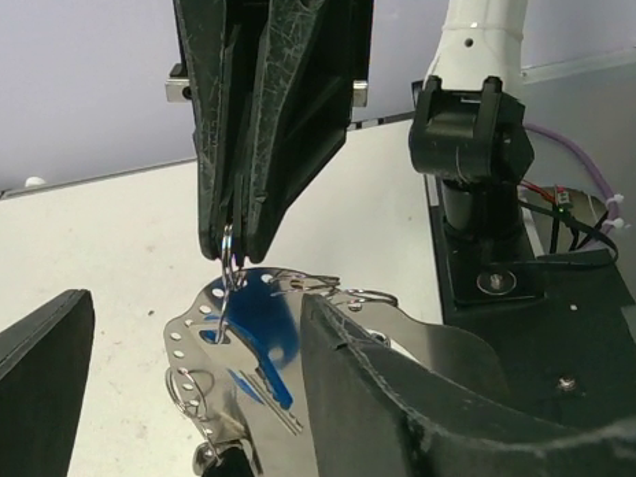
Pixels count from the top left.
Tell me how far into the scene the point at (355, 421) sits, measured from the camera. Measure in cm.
9.1 cm
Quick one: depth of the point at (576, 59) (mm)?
787 mm
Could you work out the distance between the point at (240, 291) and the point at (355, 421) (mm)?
96 mm
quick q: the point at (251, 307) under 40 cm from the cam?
yes
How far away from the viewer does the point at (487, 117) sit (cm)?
46.6 cm
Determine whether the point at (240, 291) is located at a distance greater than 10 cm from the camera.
yes
